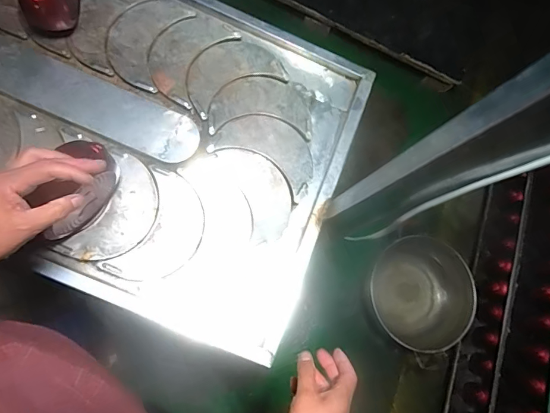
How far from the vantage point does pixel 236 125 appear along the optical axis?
69.4cm

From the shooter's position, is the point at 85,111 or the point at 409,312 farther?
the point at 409,312

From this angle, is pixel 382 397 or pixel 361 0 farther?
pixel 361 0

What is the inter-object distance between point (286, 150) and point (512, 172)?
0.420 metres

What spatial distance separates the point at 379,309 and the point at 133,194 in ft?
2.879

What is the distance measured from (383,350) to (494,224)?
0.549 m

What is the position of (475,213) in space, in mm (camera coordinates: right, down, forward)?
(703, 23, 1427)

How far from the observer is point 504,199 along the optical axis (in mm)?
1334

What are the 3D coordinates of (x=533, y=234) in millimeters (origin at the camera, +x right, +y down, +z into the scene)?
(752, 80, 1190)

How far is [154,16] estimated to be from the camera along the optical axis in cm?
70.9

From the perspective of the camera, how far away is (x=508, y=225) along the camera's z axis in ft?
4.244

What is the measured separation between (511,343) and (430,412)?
0.395 metres

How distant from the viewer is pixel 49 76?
0.648 meters

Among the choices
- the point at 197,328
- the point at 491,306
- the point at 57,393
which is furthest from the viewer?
the point at 491,306

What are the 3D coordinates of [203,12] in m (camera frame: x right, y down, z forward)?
(-0.129, -0.350, 0.724)

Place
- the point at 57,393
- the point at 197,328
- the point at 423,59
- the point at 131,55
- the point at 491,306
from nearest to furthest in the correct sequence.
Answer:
the point at 57,393 < the point at 197,328 < the point at 131,55 < the point at 491,306 < the point at 423,59

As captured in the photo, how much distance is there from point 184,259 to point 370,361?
0.935m

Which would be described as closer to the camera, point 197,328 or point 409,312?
point 197,328

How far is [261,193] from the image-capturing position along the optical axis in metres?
0.676

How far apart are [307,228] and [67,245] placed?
36.6cm

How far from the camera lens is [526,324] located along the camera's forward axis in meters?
1.098

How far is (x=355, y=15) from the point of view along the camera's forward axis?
1.551 m

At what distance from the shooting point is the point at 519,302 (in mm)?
1147
